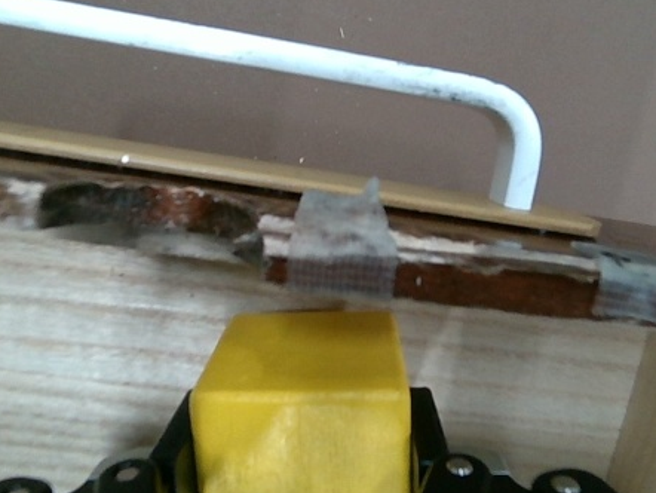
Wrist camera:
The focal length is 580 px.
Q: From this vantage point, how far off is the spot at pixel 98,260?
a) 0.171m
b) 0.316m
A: a) 0.171m
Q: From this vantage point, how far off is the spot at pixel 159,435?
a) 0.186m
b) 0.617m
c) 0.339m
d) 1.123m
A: a) 0.186m
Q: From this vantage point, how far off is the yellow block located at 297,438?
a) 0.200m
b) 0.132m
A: b) 0.132m
